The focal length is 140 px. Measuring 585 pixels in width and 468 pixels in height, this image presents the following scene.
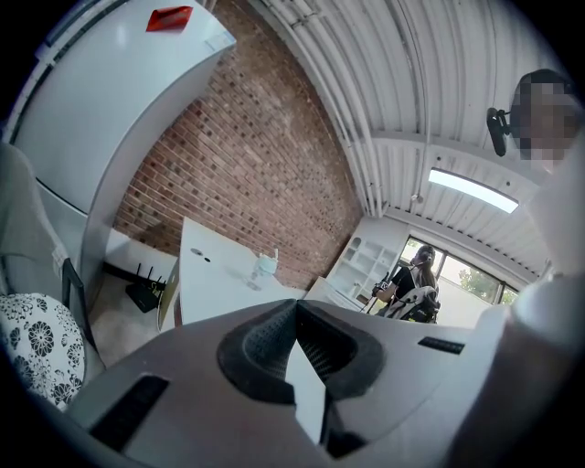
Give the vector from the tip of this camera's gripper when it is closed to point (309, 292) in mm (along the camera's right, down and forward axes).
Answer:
(258, 1081, 2424)

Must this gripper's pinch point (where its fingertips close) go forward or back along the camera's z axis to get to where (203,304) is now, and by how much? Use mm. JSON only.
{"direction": "forward", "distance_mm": 193}

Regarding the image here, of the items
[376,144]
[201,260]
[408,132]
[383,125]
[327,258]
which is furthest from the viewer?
[327,258]

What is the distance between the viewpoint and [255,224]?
139.8cm

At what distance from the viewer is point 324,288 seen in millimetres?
2422

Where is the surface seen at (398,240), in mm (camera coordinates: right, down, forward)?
(2234, 163, 2582)

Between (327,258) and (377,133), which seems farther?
(327,258)

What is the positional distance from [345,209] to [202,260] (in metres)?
2.486

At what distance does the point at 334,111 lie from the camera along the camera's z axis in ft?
4.143

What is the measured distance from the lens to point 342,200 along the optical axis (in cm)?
234.5

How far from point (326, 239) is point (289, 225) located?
1.016 meters

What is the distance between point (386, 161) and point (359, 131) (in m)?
0.739

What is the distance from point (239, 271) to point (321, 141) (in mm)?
1706

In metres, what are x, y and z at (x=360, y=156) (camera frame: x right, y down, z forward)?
(0.932, -1.101, 1.729)

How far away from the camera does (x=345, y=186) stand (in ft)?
7.328

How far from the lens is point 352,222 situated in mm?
2953

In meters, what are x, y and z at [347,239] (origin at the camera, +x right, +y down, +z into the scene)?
(1.236, 0.157, 3.149)

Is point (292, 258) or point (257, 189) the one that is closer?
point (257, 189)

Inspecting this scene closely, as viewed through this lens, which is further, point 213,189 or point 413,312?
point 213,189

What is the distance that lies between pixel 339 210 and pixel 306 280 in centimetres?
144.2

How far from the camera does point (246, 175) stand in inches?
44.63

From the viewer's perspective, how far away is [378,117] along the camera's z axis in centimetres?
135.0

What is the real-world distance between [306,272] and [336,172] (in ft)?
5.846

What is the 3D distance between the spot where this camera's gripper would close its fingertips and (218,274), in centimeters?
50.9

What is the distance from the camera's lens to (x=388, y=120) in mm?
1294

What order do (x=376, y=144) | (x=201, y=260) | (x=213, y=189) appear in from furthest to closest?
1. (x=376, y=144)
2. (x=213, y=189)
3. (x=201, y=260)

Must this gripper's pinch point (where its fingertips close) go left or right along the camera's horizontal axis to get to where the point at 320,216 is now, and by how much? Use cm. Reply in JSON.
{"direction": "right", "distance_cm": 37.1}
